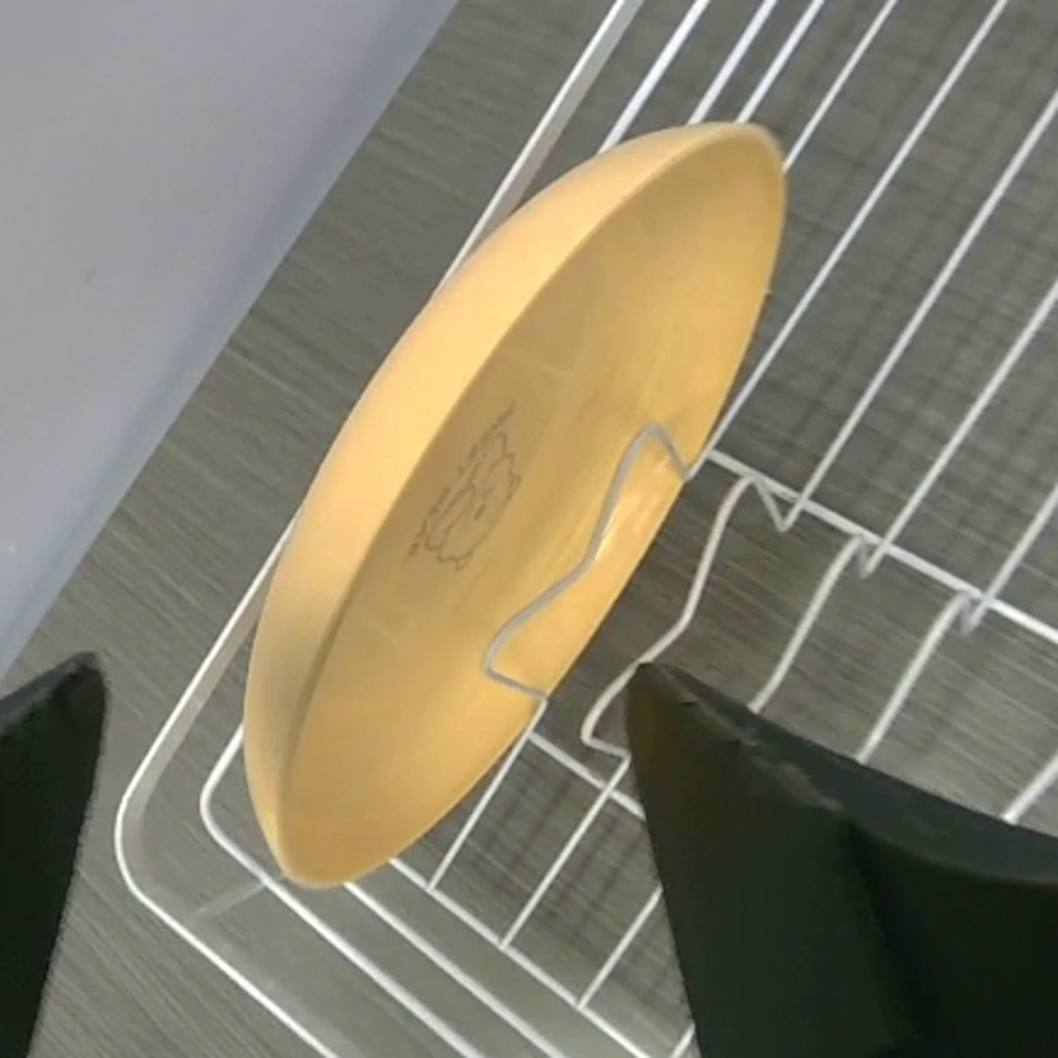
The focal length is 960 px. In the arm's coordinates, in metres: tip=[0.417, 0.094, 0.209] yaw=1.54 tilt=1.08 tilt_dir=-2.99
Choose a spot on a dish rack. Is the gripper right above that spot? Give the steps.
Dish rack: at (912, 549)
Where the gripper would land: (544, 711)
Error right in the picture ≈ 0.116 m
Error up in the picture ≈ 0.050 m
Picture right, in the arm's axes = (cos(yaw), sin(yaw)) = (cos(1.54), sin(1.54)) = (0.031, 1.000)
Picture up, in the arm's axes = (-sin(yaw), cos(yaw)) = (-1.000, 0.031)
Move = error right × picture right + error up × picture up = 0.116 × (0.031, 1.000) + 0.050 × (-1.000, 0.031) = (-0.046, 0.118) m
Target = tip + move = (0.417, 0.094) + (-0.046, 0.118) = (0.371, 0.212) m
Length of the move = √((-0.046)² + 0.118²) = 0.127 m
Lined up (within 0.02 m)? 0.127 ≥ 0.02, so no
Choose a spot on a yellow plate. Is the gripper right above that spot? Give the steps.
Yellow plate: at (598, 318)
Where the gripper would land: (544, 711)
Error right in the picture ≈ 0.030 m
Error up in the picture ≈ 0.084 m
Picture right, in the arm's axes = (cos(yaw), sin(yaw)) = (cos(1.54), sin(1.54)) = (0.031, 1.000)
Picture up, in the arm's axes = (-sin(yaw), cos(yaw)) = (-1.000, 0.031)
Move = error right × picture right + error up × picture up = 0.030 × (0.031, 1.000) + 0.084 × (-1.000, 0.031) = (-0.083, 0.033) m
Target = tip + move = (0.417, 0.094) + (-0.083, 0.033) = (0.334, 0.127) m
Length of the move = √((-0.083)² + 0.033²) = 0.089 m
Lined up (within 0.02 m)? 0.089 ≥ 0.02, so no
